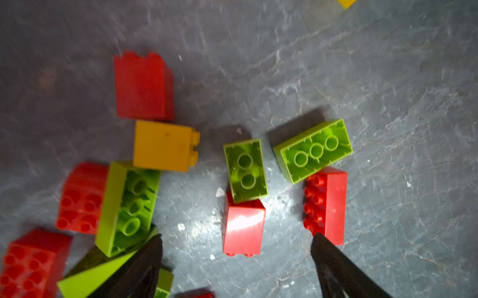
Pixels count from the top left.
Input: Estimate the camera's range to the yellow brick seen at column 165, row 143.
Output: about 12.4 cm
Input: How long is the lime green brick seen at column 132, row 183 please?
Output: about 6.3 cm
